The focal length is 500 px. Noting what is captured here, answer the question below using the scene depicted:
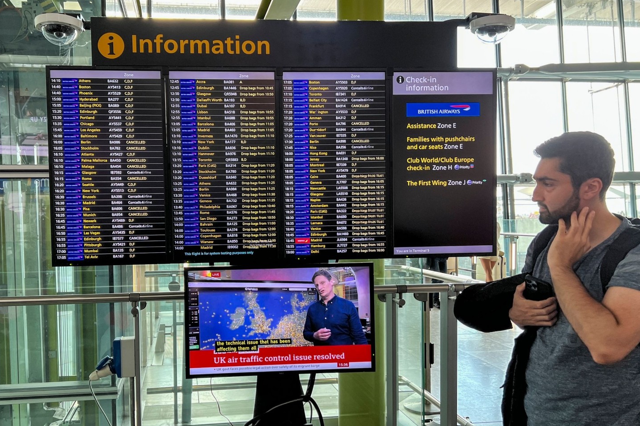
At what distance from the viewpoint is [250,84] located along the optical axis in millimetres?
1989

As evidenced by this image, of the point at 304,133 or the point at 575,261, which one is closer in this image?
the point at 575,261

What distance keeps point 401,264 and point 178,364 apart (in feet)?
4.31

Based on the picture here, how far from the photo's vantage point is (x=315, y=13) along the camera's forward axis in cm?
784

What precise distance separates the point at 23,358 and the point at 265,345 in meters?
2.63

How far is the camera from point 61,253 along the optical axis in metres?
1.94

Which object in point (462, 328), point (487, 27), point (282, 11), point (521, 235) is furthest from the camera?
point (462, 328)

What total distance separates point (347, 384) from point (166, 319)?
991 millimetres

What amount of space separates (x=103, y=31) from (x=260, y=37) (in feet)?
2.05

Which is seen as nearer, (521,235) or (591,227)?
(591,227)

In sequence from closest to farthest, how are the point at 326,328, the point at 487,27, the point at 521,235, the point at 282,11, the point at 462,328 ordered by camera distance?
the point at 326,328, the point at 487,27, the point at 282,11, the point at 521,235, the point at 462,328

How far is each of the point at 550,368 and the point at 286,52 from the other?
1531mm

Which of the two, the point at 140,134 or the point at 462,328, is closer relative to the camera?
the point at 140,134

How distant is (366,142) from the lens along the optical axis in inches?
80.4

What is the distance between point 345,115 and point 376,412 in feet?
4.37

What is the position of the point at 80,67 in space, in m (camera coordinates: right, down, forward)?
(-0.93, -0.56, 1.91)

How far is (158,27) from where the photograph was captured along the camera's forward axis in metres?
2.00

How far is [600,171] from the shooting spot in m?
1.53

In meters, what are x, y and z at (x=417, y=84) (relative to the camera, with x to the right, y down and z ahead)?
(0.41, -0.53, 2.06)

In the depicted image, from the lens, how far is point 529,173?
300 inches

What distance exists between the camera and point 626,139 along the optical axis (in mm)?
9484

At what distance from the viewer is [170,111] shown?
1.97 metres

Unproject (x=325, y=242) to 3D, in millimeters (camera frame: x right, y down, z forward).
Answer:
(22, 120, 2037)
